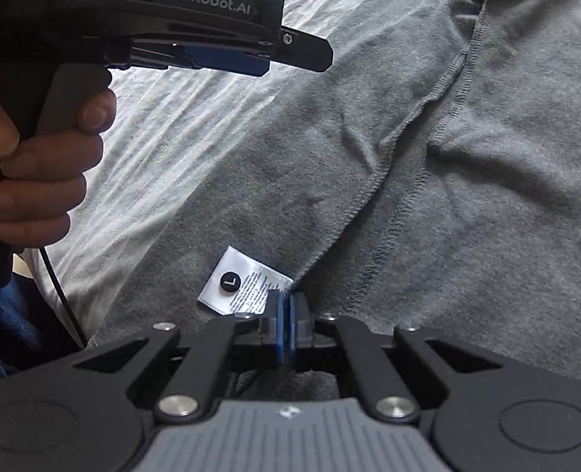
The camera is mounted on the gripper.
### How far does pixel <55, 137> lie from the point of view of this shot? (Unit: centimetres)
Roughly 12.3 cm.

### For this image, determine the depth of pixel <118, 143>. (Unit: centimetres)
Around 29.7 cm.

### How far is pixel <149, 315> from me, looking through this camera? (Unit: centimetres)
The camera is 18.8 cm from pixel <149, 315>.

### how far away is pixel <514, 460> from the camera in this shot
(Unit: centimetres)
Maybe 4.1 cm.

